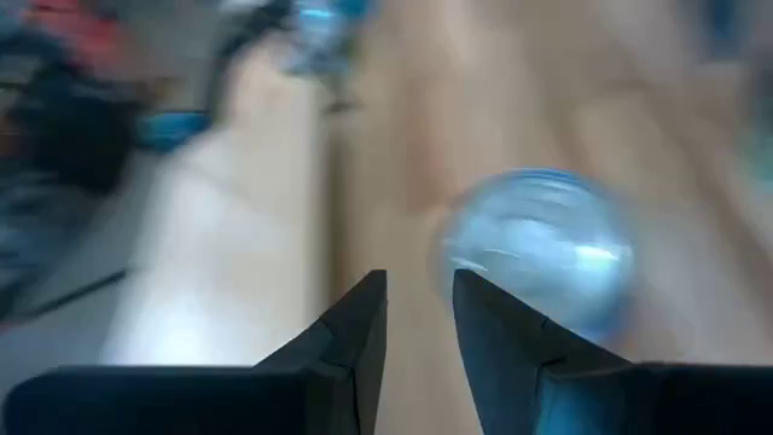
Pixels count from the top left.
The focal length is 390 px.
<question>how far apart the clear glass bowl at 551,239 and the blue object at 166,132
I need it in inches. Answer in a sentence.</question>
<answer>As the crow flies, the clear glass bowl at 551,239 to the blue object at 166,132 is 17.4 inches.</answer>
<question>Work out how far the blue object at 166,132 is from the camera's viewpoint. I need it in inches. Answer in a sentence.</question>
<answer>The blue object at 166,132 appears at a camera distance of 17.9 inches.</answer>
